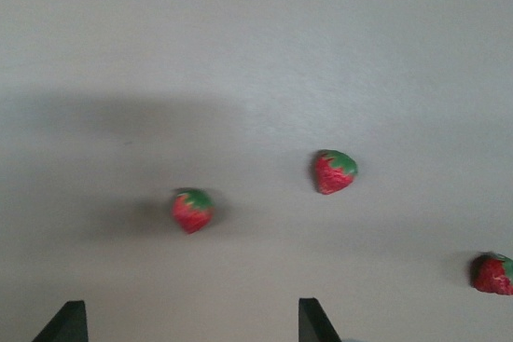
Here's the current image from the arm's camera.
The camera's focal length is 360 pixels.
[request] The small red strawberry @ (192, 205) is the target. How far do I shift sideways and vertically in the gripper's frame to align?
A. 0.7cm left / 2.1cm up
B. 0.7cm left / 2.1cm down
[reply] A
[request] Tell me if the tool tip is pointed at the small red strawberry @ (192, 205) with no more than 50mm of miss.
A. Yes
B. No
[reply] A
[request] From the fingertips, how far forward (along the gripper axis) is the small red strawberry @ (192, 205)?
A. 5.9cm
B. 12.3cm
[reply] B
